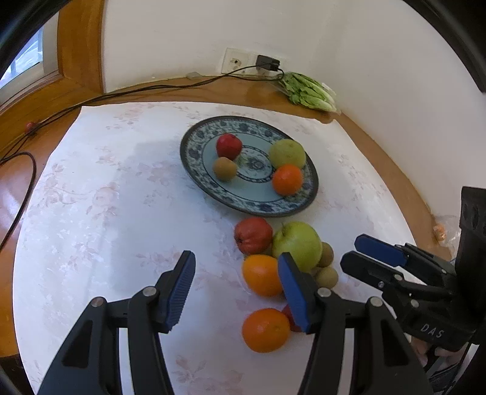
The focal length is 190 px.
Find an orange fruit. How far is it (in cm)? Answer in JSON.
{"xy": [265, 331], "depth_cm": 10.4}
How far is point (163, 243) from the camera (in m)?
0.151
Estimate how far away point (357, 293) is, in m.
0.166
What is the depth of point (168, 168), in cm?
19.8
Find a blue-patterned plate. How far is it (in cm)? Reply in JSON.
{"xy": [250, 194], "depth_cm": 20.1}
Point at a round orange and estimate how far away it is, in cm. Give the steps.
Pixel: (287, 180)
Opposite edges: (284, 164), (290, 195)
Size in the image = √((290 - 284)² + (195 - 164)²) = 32 px
Physical size ≈ 3.4 cm
Distance from the camera = focal length · physical size / size in the image = 190 · 3.4 / 32 = 20.2 cm
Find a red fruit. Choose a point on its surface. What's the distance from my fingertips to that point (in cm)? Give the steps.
Where the fingertips would meet: pixel (234, 257), depth ≈ 13.1 cm
Red fruit: pixel (228, 144), depth ≈ 20.1 cm
Ahead = object depth - fingertip depth = 20.1 - 13.1 = 7.0 cm
Right of the fingertips ≈ -0.7 cm
Down from the fingertips ≈ -10.6 cm
Distance = √(ahead² + right² + down²) = √(7.0² + (-0.7)² + (-10.6)²) = 12.7 cm
